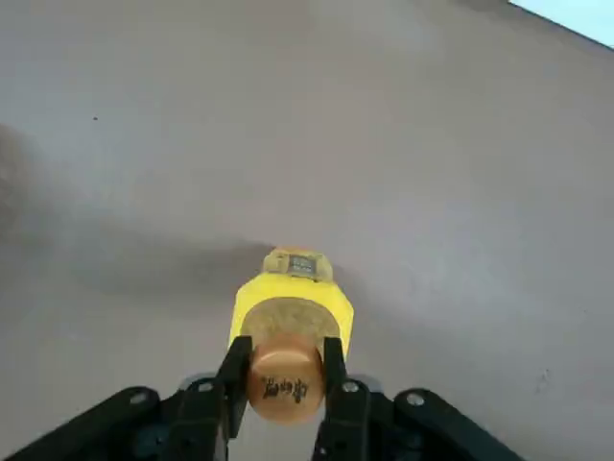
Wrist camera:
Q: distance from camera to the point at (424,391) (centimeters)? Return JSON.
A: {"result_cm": 10.5}
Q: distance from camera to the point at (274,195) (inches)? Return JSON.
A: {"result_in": 15.5}
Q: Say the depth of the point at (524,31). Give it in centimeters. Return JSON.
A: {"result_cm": 43.1}
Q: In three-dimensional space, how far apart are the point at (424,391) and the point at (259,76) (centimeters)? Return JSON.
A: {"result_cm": 36.8}
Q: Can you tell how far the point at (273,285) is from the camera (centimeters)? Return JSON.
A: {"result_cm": 18.8}
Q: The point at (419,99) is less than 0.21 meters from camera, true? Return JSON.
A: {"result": false}
